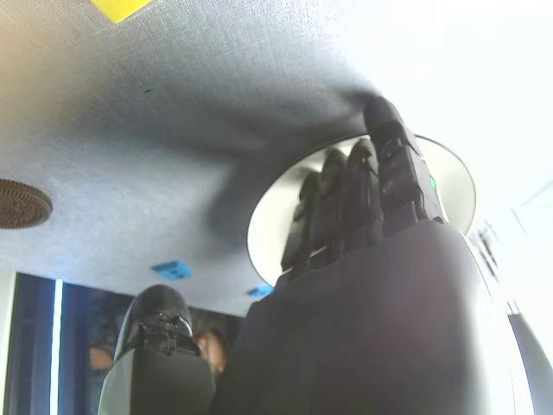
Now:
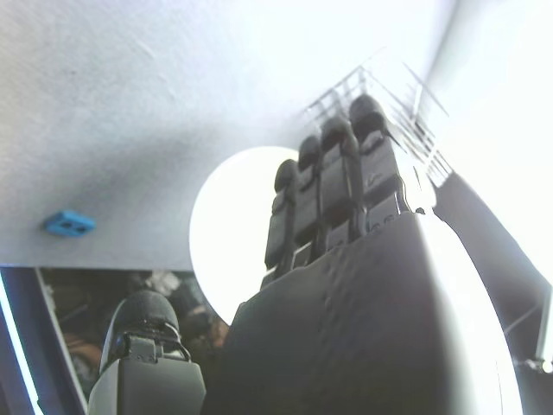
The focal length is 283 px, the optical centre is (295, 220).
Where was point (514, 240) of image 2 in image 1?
out of view
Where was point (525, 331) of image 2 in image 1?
out of view
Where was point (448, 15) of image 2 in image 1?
out of view
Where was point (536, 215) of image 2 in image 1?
out of view
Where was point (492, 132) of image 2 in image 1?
out of view
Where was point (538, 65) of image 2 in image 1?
out of view
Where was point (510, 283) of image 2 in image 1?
out of view
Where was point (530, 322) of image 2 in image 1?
out of view
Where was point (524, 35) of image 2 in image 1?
out of view
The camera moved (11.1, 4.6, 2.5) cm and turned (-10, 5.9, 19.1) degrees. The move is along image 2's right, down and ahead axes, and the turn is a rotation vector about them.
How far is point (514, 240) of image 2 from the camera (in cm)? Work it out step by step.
In image 1: out of view, so can't triangulate
Depth by eye ≈ 56.3 cm
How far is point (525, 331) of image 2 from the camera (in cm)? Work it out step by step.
In image 1: out of view, so can't triangulate
Depth by eye ≈ 55.3 cm
